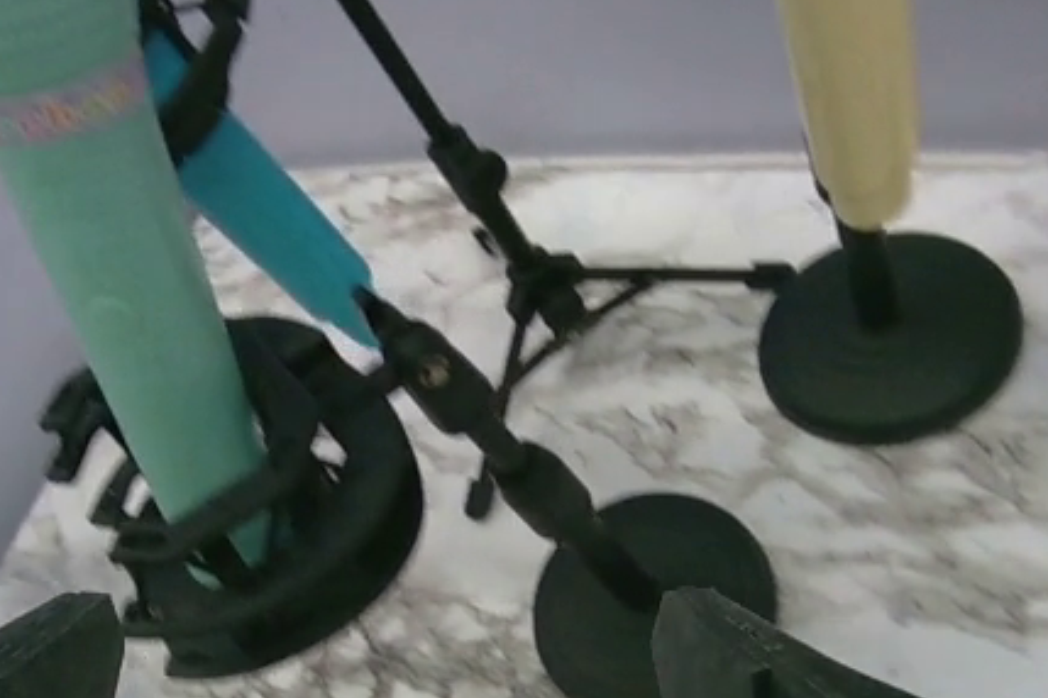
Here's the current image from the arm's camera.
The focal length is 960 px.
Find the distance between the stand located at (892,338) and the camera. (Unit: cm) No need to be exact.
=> approx. 42 centimetres
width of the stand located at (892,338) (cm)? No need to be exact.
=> approx. 11 centimetres
